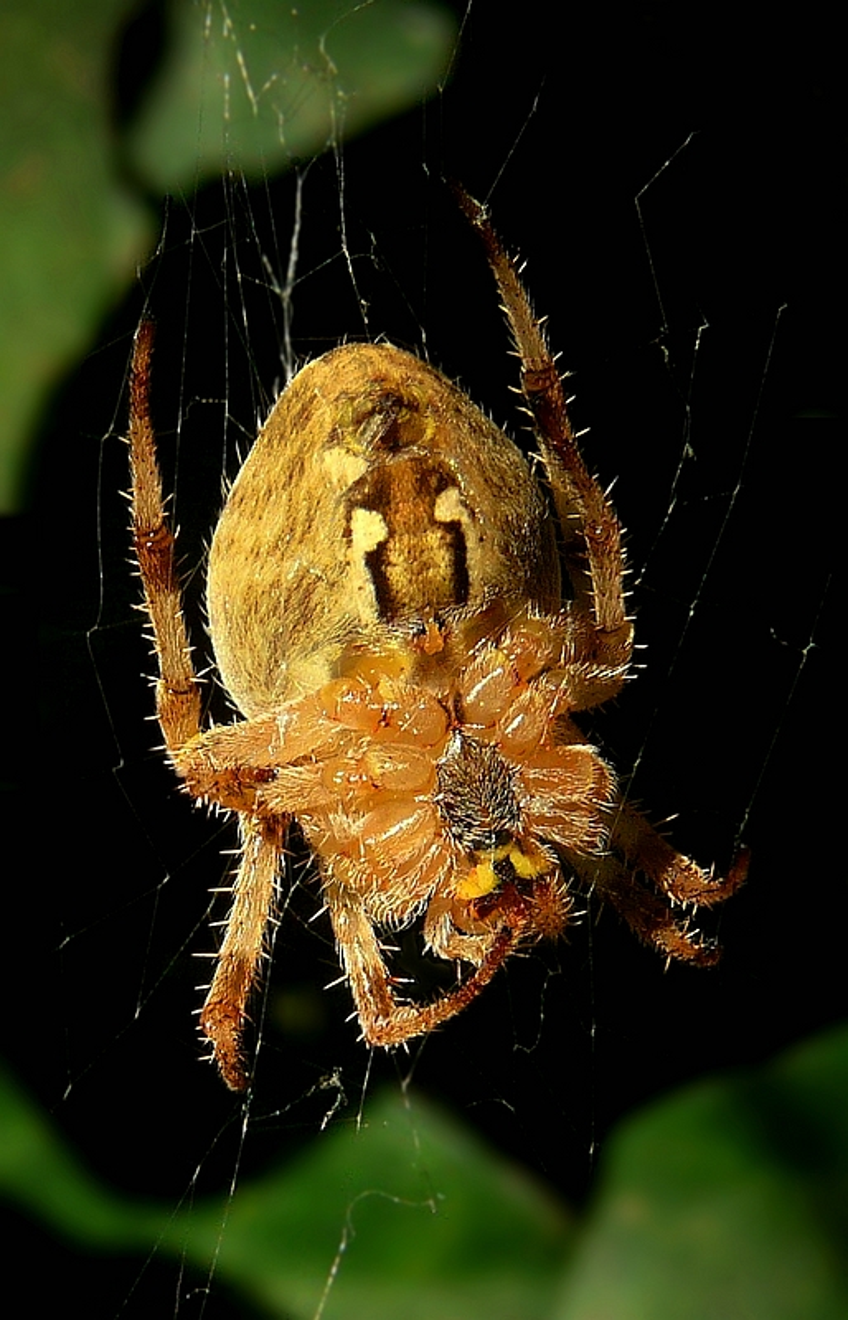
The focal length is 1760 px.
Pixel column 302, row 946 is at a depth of 6.4 centimeters.
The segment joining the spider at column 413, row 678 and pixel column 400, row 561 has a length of 0.4 centimeters.
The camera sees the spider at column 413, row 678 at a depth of 5.2 centimeters.
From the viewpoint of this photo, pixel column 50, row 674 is 6.2 centimeters away.
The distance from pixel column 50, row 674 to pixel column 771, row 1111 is 2.9 centimeters.
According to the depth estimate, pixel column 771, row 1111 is 5.1 centimeters from the camera.
